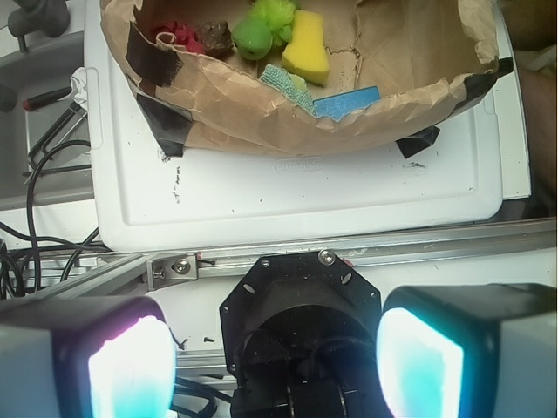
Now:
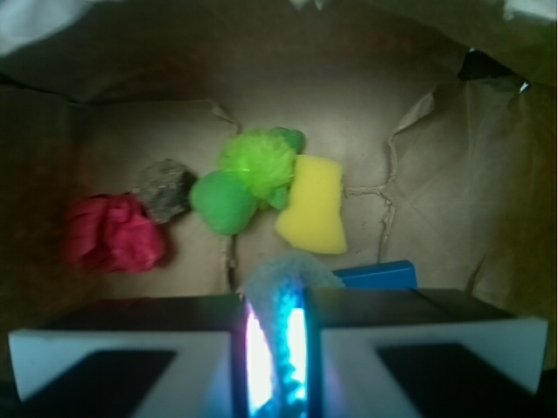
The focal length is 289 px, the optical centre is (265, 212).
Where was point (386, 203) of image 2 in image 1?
[356, 55]
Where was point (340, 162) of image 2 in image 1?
[325, 30]
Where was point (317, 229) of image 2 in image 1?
[310, 56]
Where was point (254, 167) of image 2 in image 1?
[269, 9]
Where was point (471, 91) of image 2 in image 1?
out of view
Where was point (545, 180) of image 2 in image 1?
[450, 24]
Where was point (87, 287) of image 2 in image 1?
hidden
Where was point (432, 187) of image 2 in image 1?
[385, 46]
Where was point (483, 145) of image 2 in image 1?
[414, 17]
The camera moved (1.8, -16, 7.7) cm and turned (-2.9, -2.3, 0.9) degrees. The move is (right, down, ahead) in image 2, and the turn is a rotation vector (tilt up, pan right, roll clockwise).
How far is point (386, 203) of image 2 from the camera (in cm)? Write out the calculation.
Match in image 1: (356, 55)
Lens distortion: small
With the camera's turn undone = (356, 55) rotated by (2.9, 2.3, -0.9) degrees = (369, 32)
Parallax in y = 32 − 203 = -171 px
Pixels from centre = 32 − 212 = -180 px
Depth = (focal length × move down − pixels from centre × move ahead) / parallax = (289 × (-16) − (-180) × 7.7) / (-171) = (-4624 − (-1386)) / (-171) = -3238 / (-171) = 18.9 cm
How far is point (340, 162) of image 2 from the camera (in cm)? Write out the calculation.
Match in image 1: (325, 30)
Lens distortion: too large to triangulate
Depth ≈ 18.3 cm
